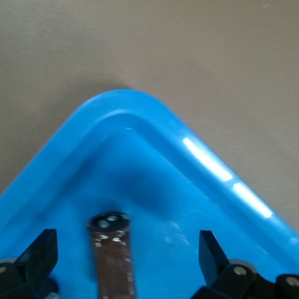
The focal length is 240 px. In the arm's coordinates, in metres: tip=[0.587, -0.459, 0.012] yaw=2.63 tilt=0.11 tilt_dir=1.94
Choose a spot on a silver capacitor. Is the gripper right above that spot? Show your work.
Silver capacitor: at (111, 258)
Going straight down, the gripper lands at: (128, 243)
Gap right in the image: about -0.011 m
Gap up in the image: about -0.004 m
Image right, in the arm's axes = (cos(yaw), sin(yaw)) = (cos(2.63), sin(2.63)) = (-0.872, 0.490)
Image up, in the arm's axes = (-sin(yaw), cos(yaw)) = (-0.490, -0.872)
Move = gap right * image right + gap up * image up = -0.011 * (-0.872, 0.490) + (-0.004) * (-0.490, -0.872) = (0.012, -0.002) m
Goal = tip + move = (0.587, -0.459) + (0.012, -0.002) = (0.599, -0.461) m
Length of the move = sqrt(0.012^2 + (-0.002)^2) = 0.012 m
Lined up (within 0.02 m)? 0.012 < 0.02, so yes
